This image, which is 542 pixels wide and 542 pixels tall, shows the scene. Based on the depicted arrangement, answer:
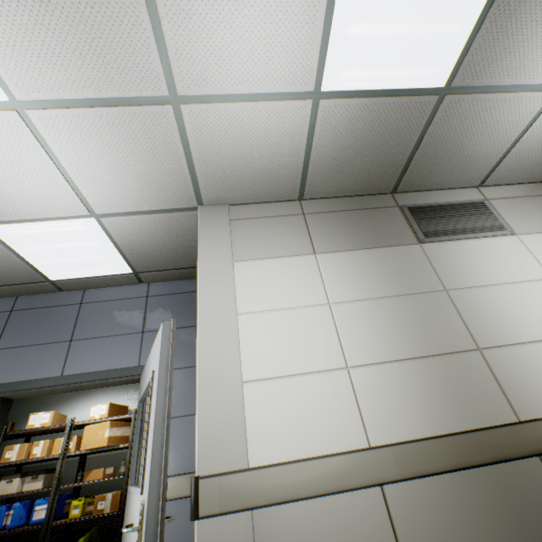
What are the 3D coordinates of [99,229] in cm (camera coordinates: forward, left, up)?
(274, 173, 42)

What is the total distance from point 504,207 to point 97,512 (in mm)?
7415

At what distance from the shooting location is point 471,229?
264 cm

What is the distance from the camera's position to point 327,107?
2.05 meters

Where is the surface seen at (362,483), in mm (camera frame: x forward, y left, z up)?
(1492, -501, -1173)

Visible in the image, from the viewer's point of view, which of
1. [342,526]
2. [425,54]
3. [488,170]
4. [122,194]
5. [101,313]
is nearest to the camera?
[342,526]

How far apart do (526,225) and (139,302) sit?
173 inches

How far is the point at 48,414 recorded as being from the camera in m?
5.39

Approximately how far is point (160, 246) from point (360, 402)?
8.26 ft

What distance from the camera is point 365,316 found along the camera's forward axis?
2.11m

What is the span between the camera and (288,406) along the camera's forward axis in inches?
68.5

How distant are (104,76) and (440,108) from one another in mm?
2456

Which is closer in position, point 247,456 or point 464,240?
point 247,456

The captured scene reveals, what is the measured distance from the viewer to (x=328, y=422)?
170cm

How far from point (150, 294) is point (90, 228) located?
1.14 m

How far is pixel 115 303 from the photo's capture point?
11.4 feet

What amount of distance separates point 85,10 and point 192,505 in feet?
8.82

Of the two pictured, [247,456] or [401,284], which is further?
[401,284]

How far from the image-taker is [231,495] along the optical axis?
1448 mm

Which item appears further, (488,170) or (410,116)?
(488,170)

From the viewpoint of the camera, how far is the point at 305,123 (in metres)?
2.12

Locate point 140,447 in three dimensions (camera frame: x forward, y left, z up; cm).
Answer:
(236, 114, -154)

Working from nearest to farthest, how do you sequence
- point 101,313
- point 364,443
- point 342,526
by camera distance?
point 342,526 → point 364,443 → point 101,313
